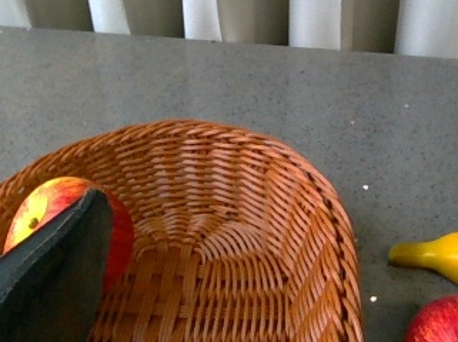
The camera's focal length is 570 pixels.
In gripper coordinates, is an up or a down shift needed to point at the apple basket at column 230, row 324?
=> down
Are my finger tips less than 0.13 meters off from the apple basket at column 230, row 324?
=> no
